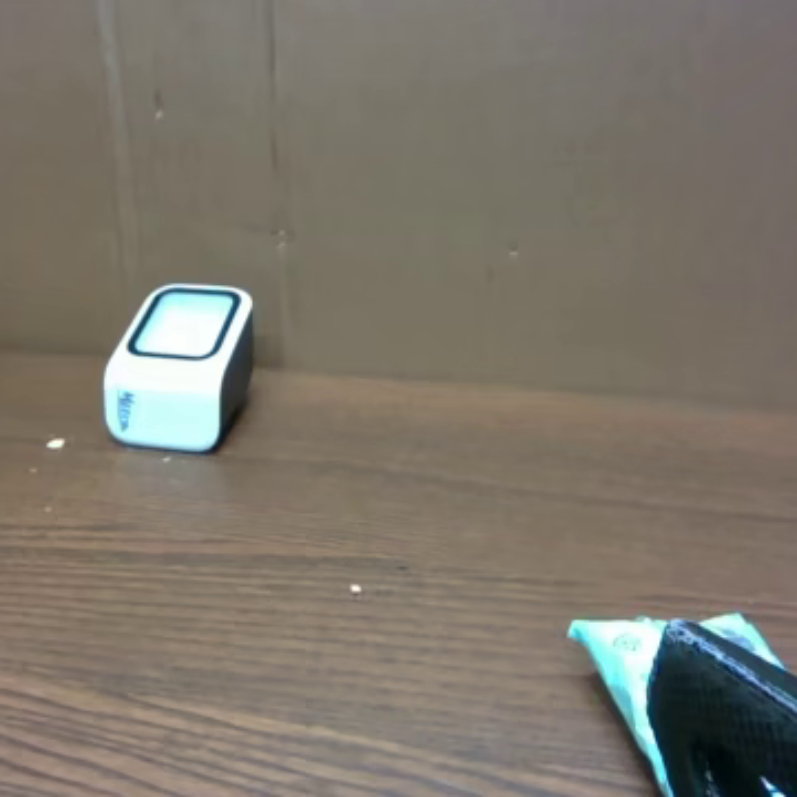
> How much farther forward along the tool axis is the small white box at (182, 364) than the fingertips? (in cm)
40.5
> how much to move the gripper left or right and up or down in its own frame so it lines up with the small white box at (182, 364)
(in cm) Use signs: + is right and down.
(-8.6, 12.2)
